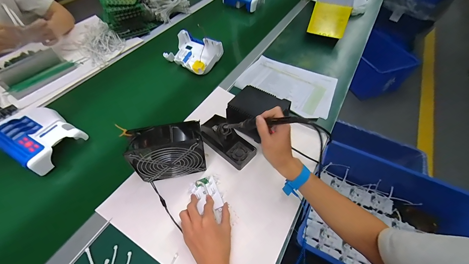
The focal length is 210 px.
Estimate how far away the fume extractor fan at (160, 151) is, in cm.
47.6
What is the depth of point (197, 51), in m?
0.748
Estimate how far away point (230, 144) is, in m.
0.525
